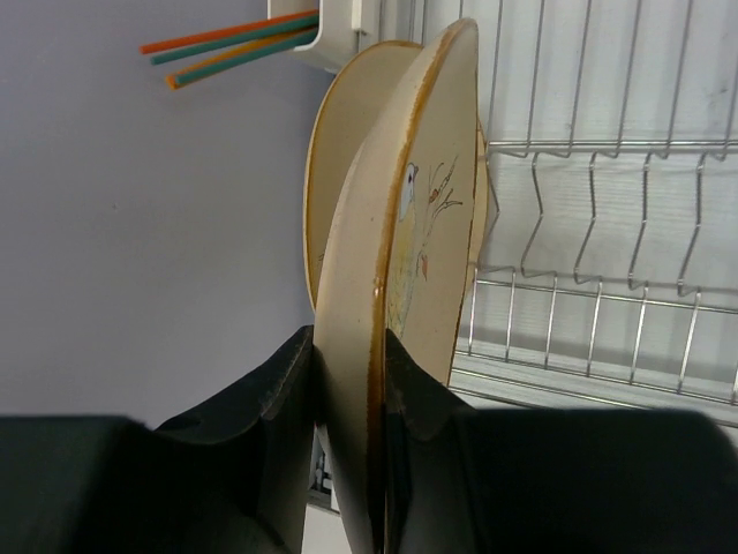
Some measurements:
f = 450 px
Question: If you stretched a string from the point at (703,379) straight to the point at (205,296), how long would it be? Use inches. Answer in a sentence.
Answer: In the real scene, the point at (703,379) and the point at (205,296) are separated by 14.6 inches, point to point.

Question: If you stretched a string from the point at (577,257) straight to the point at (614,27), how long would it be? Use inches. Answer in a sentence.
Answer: In the real scene, the point at (577,257) and the point at (614,27) are separated by 6.6 inches, point to point.

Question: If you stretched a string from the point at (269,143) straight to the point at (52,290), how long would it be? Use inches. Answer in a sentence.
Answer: In the real scene, the point at (269,143) and the point at (52,290) are separated by 8.0 inches, point to point.

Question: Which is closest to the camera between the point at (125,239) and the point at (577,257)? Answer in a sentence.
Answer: Of the point at (125,239) and the point at (577,257), the shallower in depth is the point at (125,239).

